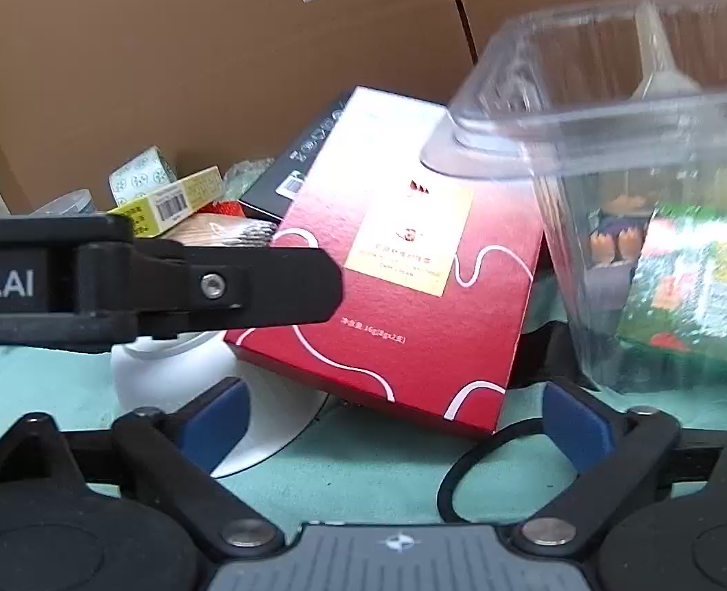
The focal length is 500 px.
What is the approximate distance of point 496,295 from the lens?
0.184 m

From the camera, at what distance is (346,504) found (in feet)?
0.560

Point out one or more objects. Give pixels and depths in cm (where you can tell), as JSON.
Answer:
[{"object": "black hair tie", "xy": [489, 467]}, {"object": "pale green cloth", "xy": [379, 495], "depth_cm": 17.0}]

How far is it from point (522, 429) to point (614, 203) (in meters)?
0.086

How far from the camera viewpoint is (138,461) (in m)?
0.076

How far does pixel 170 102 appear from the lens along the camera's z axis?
1.277 feet

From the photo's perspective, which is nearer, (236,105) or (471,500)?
(471,500)

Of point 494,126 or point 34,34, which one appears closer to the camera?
point 494,126

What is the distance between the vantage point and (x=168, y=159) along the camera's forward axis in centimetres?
42.8

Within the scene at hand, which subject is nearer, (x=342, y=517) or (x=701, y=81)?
(x=342, y=517)

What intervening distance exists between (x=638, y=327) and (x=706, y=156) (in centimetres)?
10.5

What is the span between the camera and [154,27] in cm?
34.8

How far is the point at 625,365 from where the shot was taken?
0.545ft

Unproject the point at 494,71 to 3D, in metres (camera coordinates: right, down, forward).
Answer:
(0.043, -0.074, 0.155)

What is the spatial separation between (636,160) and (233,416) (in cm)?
10.1

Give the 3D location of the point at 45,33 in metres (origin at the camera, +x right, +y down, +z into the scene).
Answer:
(-0.324, -0.251, 0.389)

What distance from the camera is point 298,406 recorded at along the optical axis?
0.695 feet

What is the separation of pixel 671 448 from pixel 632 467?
0.044 ft
